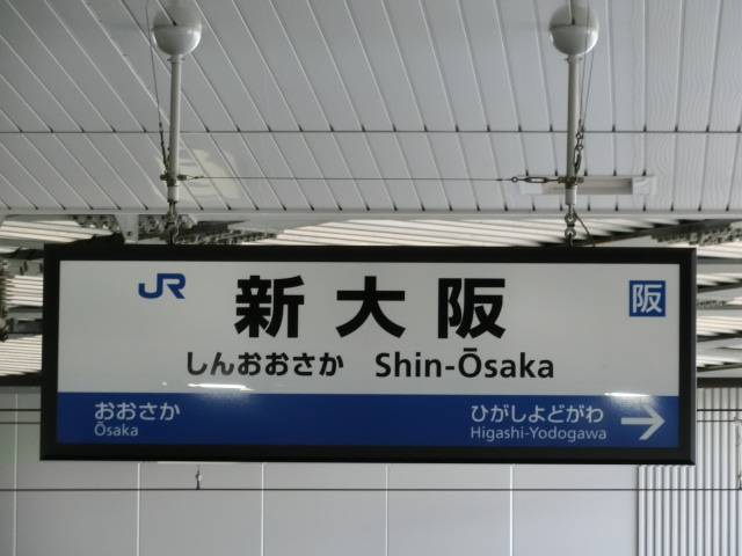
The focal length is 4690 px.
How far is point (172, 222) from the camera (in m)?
13.080
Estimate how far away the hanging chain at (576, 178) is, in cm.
1310.0
